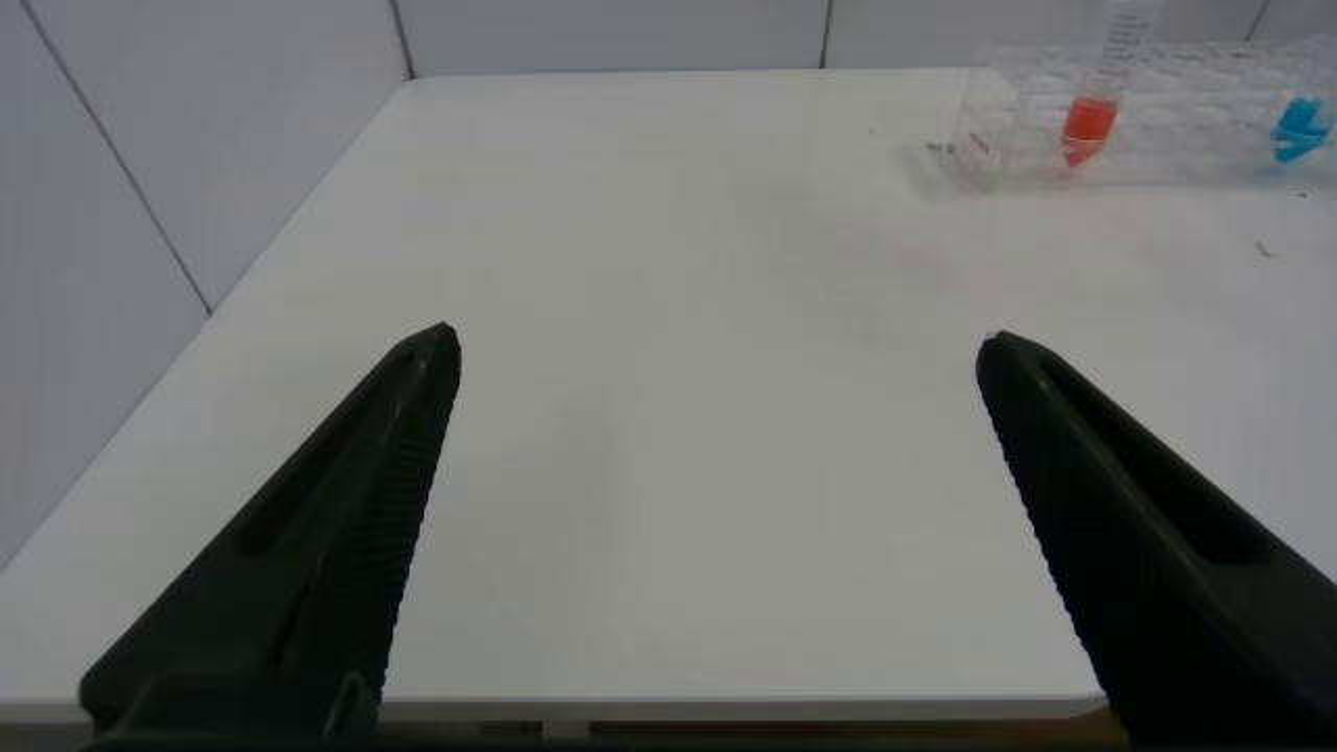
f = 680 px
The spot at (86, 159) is 10.0 cm above the work surface.
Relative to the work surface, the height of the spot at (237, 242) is 1.8 cm.
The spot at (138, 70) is 11.9 cm above the work surface.
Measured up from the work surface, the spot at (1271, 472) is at 0.0 cm.
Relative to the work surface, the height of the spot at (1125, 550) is 15.6 cm.
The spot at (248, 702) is 16.8 cm above the work surface.
